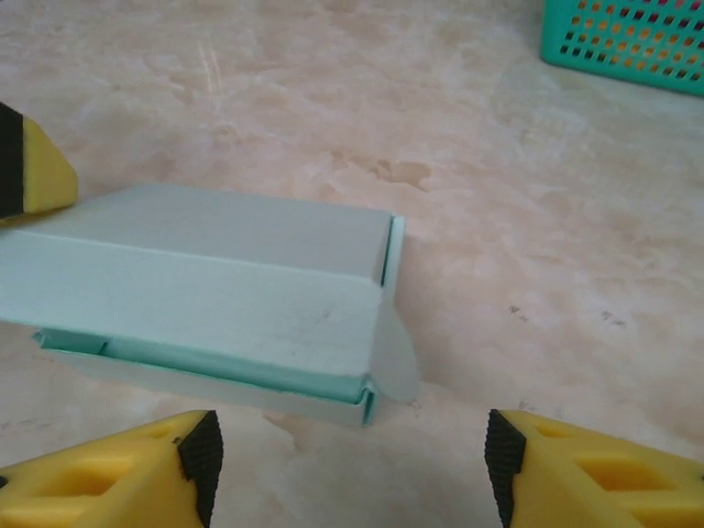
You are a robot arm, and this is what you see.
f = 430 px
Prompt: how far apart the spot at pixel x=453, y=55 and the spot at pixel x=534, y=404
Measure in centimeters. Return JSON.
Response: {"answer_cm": 33.5}

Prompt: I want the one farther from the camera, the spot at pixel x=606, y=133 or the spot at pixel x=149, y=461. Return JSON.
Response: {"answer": "spot at pixel x=606, y=133"}

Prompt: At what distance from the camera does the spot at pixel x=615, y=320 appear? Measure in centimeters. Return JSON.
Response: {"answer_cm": 24.0}

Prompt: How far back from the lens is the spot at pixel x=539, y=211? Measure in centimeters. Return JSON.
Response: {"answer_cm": 29.0}

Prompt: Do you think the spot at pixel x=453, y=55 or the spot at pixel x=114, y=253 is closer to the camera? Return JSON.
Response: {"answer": "spot at pixel x=114, y=253"}

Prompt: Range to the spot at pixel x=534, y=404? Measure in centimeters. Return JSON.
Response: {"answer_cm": 21.3}

